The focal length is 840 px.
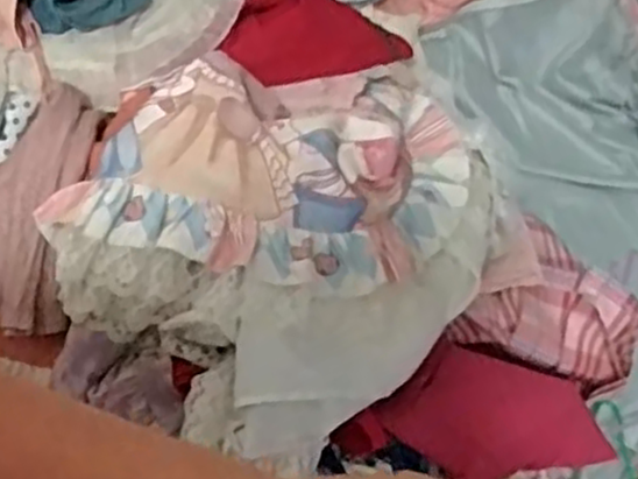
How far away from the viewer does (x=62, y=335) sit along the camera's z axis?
2.431ft

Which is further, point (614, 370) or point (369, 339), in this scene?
point (614, 370)

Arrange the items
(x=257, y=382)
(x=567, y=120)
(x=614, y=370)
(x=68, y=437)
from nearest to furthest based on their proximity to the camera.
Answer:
(x=68, y=437), (x=257, y=382), (x=614, y=370), (x=567, y=120)

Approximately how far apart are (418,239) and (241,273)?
0.183 meters

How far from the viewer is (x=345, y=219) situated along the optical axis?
738mm

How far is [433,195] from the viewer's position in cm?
82.3

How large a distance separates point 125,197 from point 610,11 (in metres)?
0.815

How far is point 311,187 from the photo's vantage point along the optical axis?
2.385 feet

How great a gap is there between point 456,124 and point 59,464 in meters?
0.650

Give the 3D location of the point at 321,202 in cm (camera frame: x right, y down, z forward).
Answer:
(0.2, -3.2, 73.1)

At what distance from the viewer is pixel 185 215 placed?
28.10 inches

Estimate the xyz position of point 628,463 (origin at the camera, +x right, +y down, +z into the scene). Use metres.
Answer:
(0.348, 0.252, 0.969)

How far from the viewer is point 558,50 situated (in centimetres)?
116.3

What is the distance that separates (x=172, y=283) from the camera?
2.331ft

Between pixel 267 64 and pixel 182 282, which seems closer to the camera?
pixel 182 282

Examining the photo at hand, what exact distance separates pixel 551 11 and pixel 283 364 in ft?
2.318

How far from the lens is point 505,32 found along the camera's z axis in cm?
116.5

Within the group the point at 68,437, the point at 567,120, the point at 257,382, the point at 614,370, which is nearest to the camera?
the point at 68,437

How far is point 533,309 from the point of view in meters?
0.874

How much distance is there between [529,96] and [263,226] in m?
0.575

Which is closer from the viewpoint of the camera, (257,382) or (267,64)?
(257,382)

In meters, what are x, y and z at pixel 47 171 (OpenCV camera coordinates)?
(-0.243, -0.060, 0.742)

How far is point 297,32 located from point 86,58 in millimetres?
228
